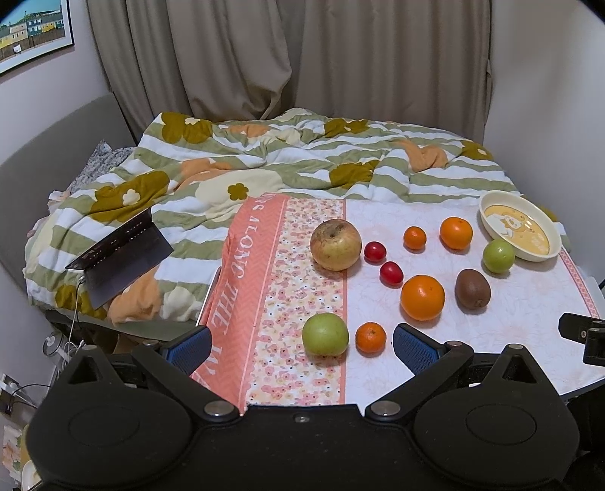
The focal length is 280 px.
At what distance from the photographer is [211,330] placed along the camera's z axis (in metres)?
0.307

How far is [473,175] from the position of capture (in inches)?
35.76

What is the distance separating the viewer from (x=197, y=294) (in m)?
0.661

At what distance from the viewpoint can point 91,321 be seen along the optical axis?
71.0 cm

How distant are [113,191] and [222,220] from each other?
0.466 meters

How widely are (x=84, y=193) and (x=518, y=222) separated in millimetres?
1271

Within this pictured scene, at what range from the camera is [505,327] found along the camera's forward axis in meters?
0.313

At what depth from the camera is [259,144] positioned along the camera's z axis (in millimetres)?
1049

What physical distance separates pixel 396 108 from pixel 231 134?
0.934m

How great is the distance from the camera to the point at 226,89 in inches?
47.98

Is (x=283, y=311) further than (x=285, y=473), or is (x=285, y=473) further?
(x=283, y=311)

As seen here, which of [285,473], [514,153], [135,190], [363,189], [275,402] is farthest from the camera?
[514,153]

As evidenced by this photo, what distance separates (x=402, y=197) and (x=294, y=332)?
642 mm

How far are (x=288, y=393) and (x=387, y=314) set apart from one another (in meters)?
0.160

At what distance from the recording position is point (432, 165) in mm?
972

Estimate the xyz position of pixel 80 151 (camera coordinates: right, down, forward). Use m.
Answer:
(-1.064, -0.543, 0.964)

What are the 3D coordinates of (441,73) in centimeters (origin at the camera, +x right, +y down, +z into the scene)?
(77.1, -104.9, 115.0)

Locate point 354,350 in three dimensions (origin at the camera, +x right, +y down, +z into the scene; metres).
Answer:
(0.062, 0.102, 0.318)

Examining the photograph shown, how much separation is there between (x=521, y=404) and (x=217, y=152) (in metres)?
1.141

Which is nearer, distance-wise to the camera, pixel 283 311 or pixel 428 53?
pixel 283 311

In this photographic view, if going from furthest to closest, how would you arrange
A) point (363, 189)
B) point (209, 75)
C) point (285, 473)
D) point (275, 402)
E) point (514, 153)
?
point (209, 75)
point (514, 153)
point (363, 189)
point (275, 402)
point (285, 473)

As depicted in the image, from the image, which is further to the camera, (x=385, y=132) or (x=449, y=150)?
(x=385, y=132)

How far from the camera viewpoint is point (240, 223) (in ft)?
1.551
